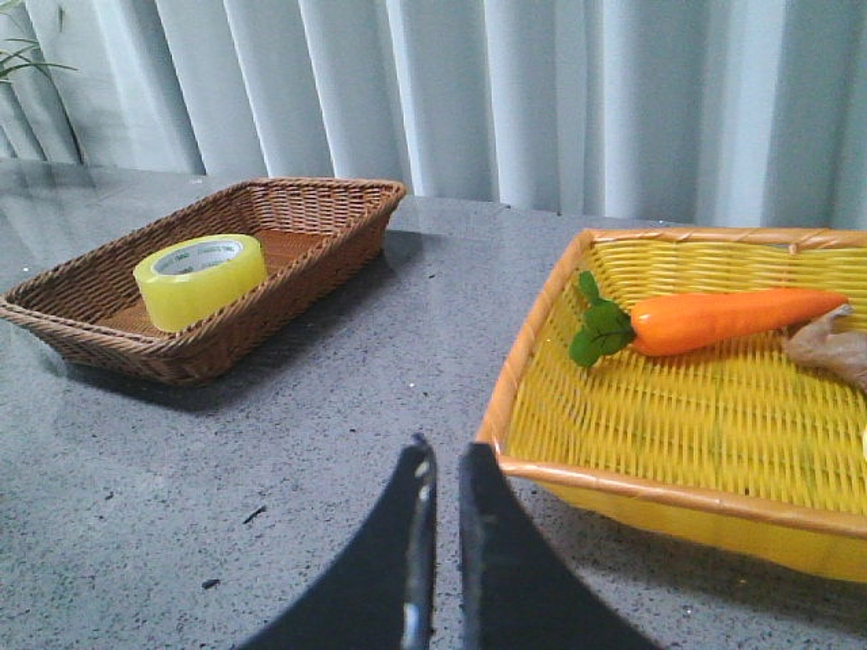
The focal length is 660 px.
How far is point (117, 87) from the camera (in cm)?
109.4
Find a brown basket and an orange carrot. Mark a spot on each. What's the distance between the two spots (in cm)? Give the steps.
Brown basket: at (317, 226), depth ≈ 75.4 cm
Orange carrot: at (675, 324), depth ≈ 44.3 cm
Difference across the image ≈ 31.3 cm
Depth difference = 75.4 − 44.3 = 31.1 cm
Straight-line distance = √(difference across the image² + depth difference²) = √(31.3² + 31.1²) = 44.1 cm
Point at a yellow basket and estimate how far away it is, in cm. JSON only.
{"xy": [724, 446], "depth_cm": 38.2}
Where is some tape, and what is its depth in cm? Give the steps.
Position in the image: (184, 280)
Edges: (145, 302), (259, 245)
Apparent size = √((259 − 145)² + (302 − 245)²) = 127 px
True size ≈ 10.8 cm
Depth = focal length × true size / apparent size = 660 × 10.8 / 127 = 56.1 cm
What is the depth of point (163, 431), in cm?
47.9
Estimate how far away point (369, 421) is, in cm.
45.9
